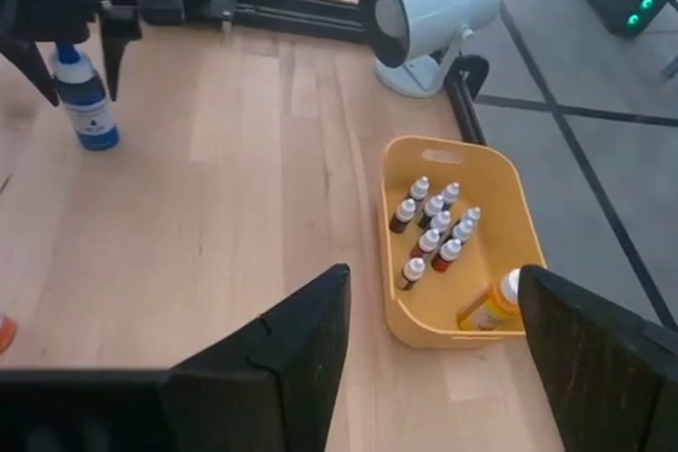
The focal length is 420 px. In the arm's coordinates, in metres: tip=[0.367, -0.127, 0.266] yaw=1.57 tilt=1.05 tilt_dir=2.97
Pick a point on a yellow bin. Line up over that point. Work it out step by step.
Yellow bin: at (489, 180)
Going straight down, the gripper lands: below the picture
Gap right in the picture ≈ 0.166 m
Gap up in the picture ≈ 0.262 m
Picture right, in the arm's axes = (cos(yaw), sin(yaw)) = (cos(1.57), sin(1.57)) = (0.001, 1.000)
Picture up, in the arm's axes = (-sin(yaw), cos(yaw)) = (-1.000, 0.001)
Move = gap right × picture right + gap up × picture up = 0.166 × (0.001, 1.000) + 0.262 × (-1.000, 0.001) = (-0.262, 0.166) m
New position = tip + move = (0.367, -0.127) + (-0.262, 0.166) = (0.105, 0.039) m
Distance to move = √((-0.262)² + 0.166²) = 0.310 m
Lined up before the move (within 0.02 m)? 0.310 ≥ 0.02, so no
